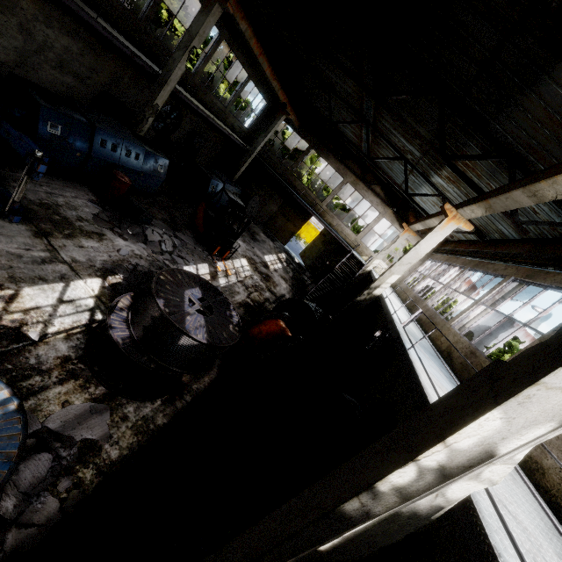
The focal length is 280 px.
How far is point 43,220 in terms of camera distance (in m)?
6.88

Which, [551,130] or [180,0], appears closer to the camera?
[551,130]

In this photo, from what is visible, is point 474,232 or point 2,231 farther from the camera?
point 474,232

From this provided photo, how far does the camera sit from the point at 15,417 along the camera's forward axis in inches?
117

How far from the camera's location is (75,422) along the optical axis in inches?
170

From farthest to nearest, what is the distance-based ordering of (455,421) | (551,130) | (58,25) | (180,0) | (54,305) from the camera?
(180,0), (58,25), (551,130), (54,305), (455,421)

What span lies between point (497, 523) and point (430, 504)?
0.58 meters

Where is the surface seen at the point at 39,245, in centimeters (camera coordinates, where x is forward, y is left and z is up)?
(627, 538, 79)

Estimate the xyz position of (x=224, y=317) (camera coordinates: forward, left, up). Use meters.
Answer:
(6.05, 1.22, -0.78)

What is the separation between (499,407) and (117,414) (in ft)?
17.7

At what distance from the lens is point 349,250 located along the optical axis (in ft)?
70.2

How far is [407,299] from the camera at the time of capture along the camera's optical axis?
1752 cm

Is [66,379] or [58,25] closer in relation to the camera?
[66,379]

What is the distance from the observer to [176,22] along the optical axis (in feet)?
64.8

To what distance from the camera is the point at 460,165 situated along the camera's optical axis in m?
11.1

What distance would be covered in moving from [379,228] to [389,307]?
6830cm

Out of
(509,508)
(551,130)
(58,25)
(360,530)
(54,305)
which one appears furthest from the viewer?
(58,25)

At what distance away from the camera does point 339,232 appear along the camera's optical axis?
23.7m

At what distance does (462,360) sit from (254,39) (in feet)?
53.3

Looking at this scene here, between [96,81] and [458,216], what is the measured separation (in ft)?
53.5

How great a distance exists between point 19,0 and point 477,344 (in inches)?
3444

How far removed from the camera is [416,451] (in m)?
2.16

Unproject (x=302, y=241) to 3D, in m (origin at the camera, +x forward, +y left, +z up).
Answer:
(37.25, -2.85, 5.18)
